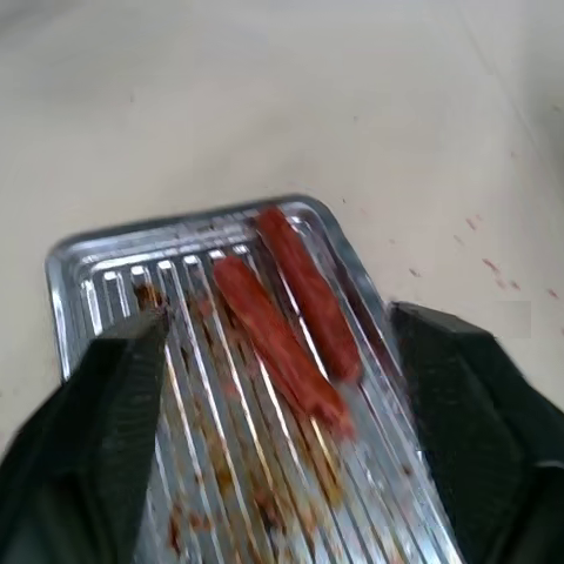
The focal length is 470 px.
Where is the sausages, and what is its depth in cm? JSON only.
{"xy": [275, 335], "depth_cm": 18.5}
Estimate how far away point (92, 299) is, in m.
0.193
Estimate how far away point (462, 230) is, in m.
0.245
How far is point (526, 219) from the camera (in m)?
0.255
